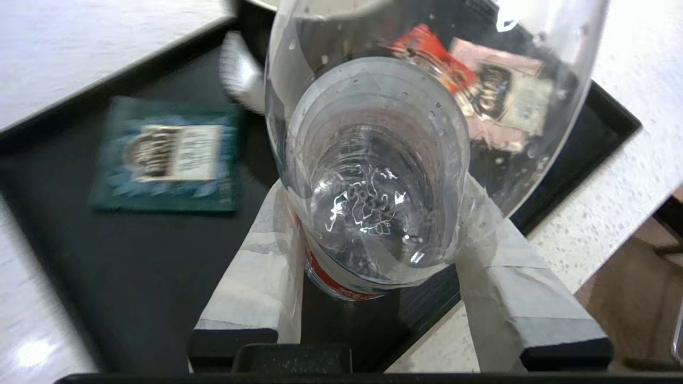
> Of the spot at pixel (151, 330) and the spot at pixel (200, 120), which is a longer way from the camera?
The spot at pixel (200, 120)
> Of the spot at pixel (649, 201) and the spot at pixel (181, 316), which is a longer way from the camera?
The spot at pixel (649, 201)
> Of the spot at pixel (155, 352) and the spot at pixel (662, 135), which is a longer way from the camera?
The spot at pixel (662, 135)
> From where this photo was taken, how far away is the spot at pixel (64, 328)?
About 20.3 centimetres
